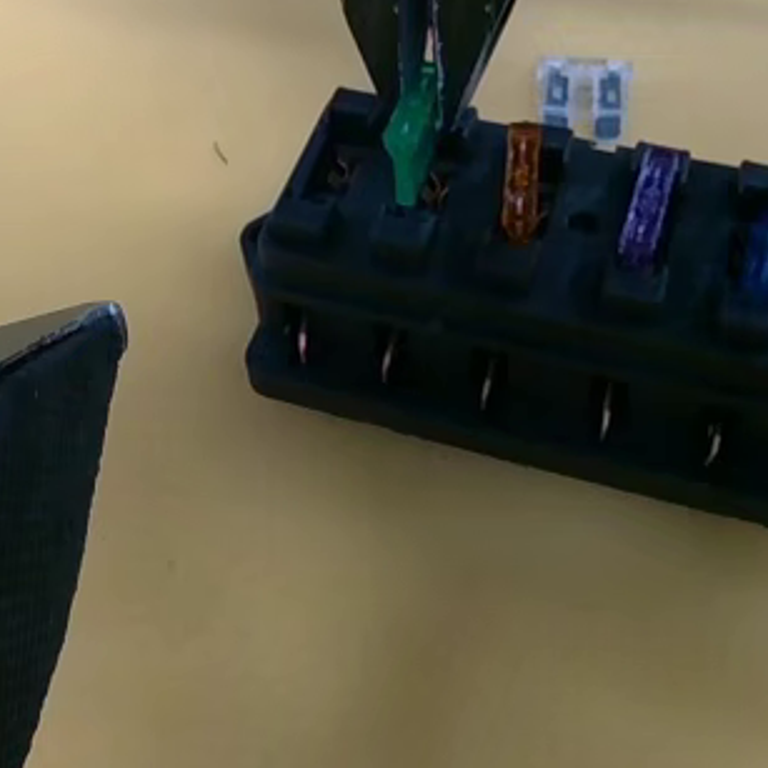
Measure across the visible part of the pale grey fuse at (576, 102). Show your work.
Real size: about 1.7 cm
Endpoints: (539, 102), (626, 102)
Apparent size = 626 - 539 = 87 px
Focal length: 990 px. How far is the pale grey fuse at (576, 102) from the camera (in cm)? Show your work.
Depth = focal length * real size / apparent size = 990 * 1.7 / 87 = 19.3 cm
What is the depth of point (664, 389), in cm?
13.4
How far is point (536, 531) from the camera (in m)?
0.14
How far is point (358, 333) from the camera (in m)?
0.15
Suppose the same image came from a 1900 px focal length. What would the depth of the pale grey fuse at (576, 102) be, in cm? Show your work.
Depth = focal length * real size / apparent size = 1900 * 1.7 / 87 = 37.1 cm
